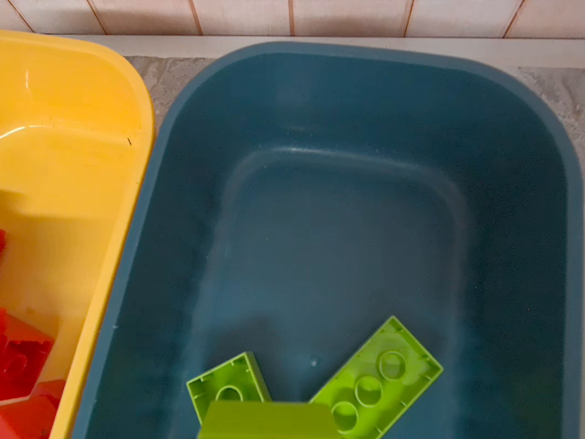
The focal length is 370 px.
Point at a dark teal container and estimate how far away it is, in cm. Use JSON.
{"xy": [363, 184], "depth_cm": 20.9}
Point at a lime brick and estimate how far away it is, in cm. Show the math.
Location: (233, 380)
Edge pixels: (192, 402), (260, 375)
Span in the image = √((260 - 192)² + (402 - 375)²) = 73 px
True span ≈ 3.4 cm
Depth = focal length · true span / span in the image = 370 · 3.4 / 73 = 17.2 cm
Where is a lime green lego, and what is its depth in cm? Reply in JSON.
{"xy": [389, 373], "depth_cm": 16.9}
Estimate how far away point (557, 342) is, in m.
0.126
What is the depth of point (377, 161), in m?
0.211
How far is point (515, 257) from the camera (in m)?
0.163
